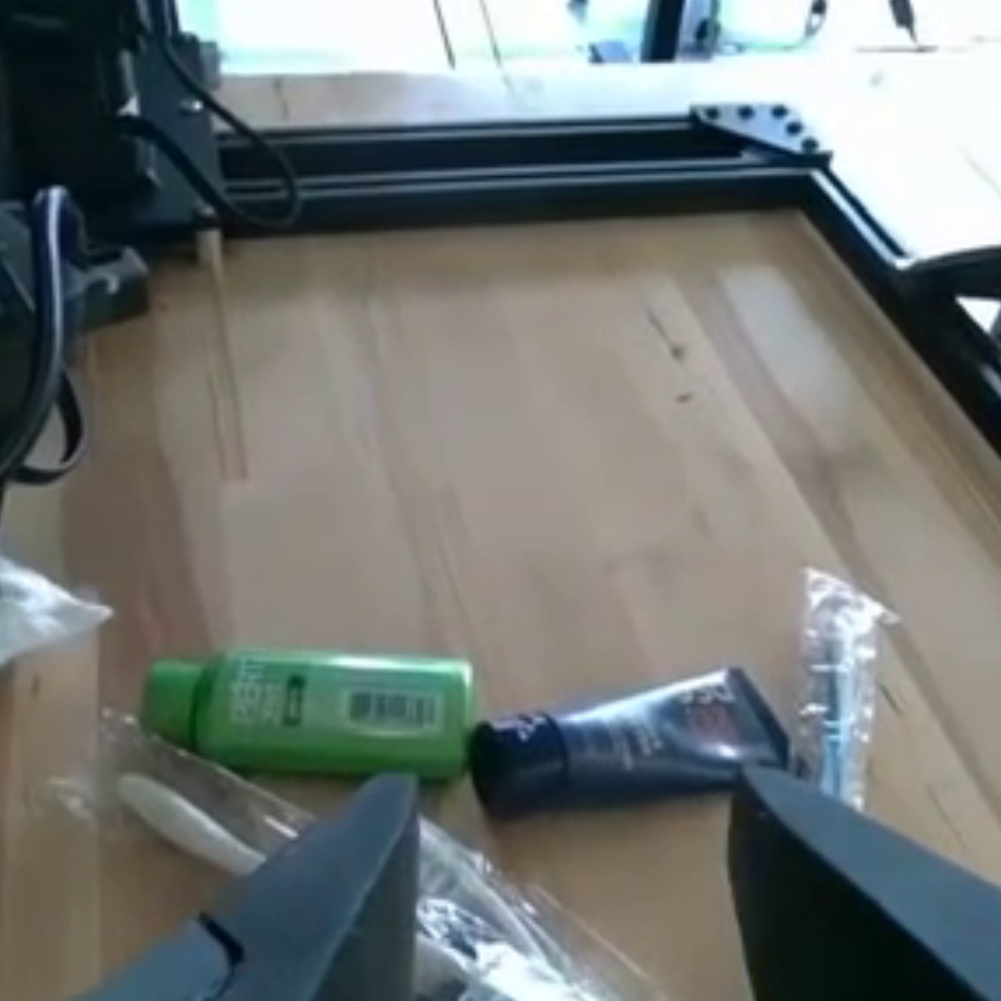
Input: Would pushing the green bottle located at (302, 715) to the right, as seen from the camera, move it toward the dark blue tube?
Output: yes
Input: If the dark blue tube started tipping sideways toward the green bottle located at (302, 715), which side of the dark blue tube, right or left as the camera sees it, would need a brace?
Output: left
